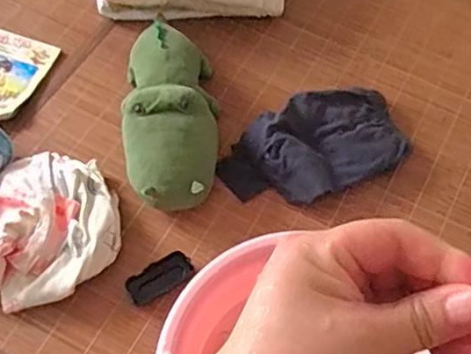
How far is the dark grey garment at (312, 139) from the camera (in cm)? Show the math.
Edge pixels: (219, 179), (389, 108)
Real size ≈ 33.9 cm
Size in pixels = √((389 - 219)² + (179 - 108)²) = 184 px
Focal length ≈ 570 px
Distance from the camera = focal length · real size / size in pixels = 570 · 33.9 / 184 = 105.0 cm
